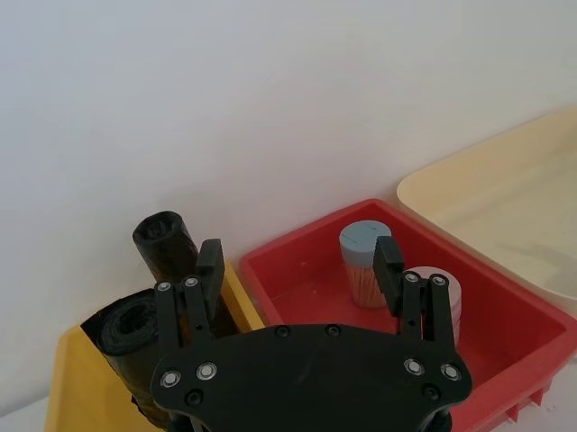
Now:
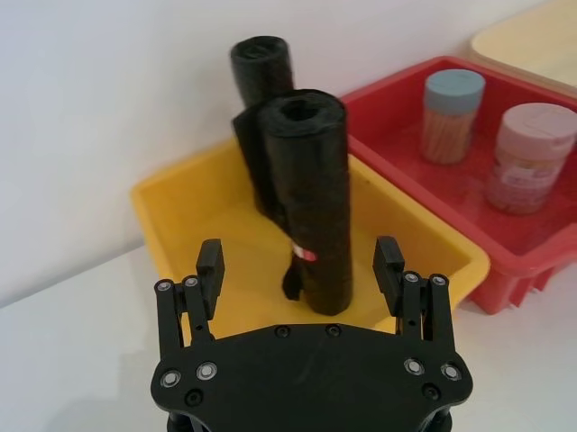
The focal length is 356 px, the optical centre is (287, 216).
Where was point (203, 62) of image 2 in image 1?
[130, 224]
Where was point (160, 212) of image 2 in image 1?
[90, 356]
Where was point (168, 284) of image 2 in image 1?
on the gripper
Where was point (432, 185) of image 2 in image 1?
hidden
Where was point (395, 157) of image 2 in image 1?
[327, 297]
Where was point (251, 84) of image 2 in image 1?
[148, 259]
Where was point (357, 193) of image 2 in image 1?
hidden
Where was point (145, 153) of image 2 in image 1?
[80, 300]
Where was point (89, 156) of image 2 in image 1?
[25, 306]
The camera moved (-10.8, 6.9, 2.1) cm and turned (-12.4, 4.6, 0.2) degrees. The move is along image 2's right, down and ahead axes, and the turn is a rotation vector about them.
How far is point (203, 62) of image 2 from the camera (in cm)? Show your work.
In image 1: (130, 224)
Lens distortion: small
With the camera's turn undone = (130, 224) rotated by (12.4, -4.6, -0.2) degrees = (91, 145)
Disparity in x = 91 − 203 = -112 px
Pixels from centre = 91 − 287 = -196 px
Depth = (focal length × move right − pixels from centre × move ahead) ÷ disparity = (356 × (-10.8) − (-196) × 2.1) ÷ (-112) = (-3844.8 − (-411.6)) ÷ (-112) = -3433.2 ÷ (-112) = 30.7 cm
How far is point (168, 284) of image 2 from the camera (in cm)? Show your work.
In image 1: it moves with the camera, so can't triangulate
Depth ≈ 14.9 cm
